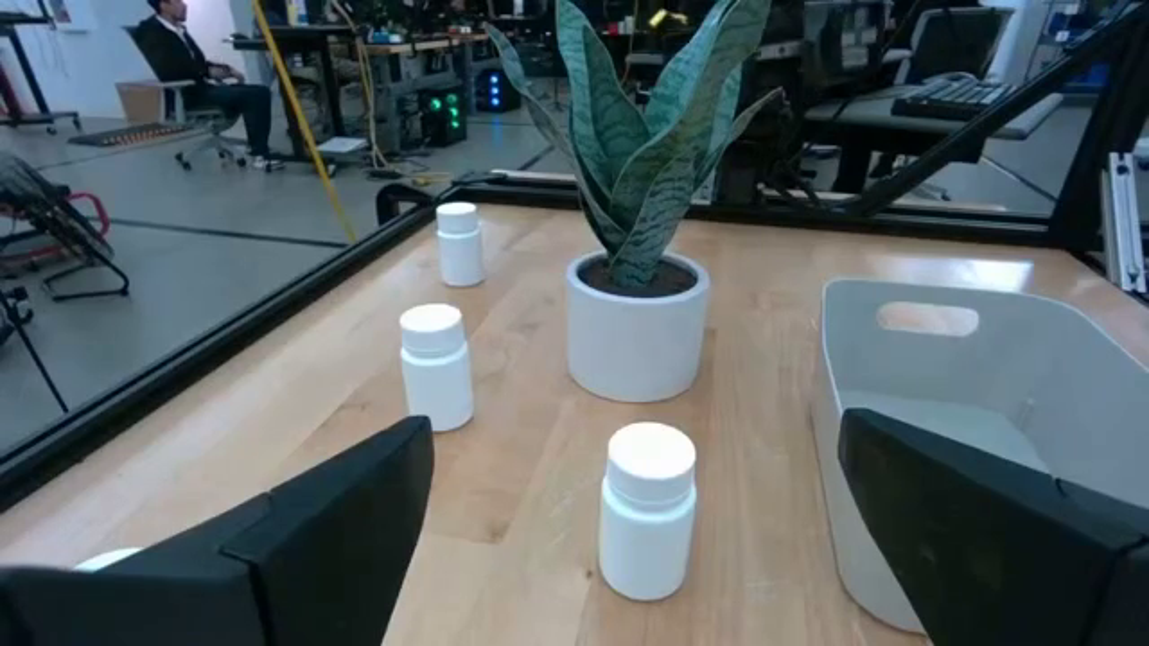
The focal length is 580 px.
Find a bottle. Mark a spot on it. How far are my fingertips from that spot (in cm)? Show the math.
Where the fingertips would meet: at (633, 430), depth ≈ 11.0 cm
Bottle: at (649, 483), depth ≈ 22.7 cm
Ahead = object depth - fingertip depth = 22.7 - 11.0 = 11.7 cm
Right of the fingertips ≈ 1.7 cm
Down from the fingertips ≈ 4.2 cm
Distance = √(ahead² + right² + down²) = √(11.7² + 1.7² + 4.2²) = 12.5 cm
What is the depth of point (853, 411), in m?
0.10
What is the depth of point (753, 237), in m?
0.67
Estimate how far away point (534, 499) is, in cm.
31.1
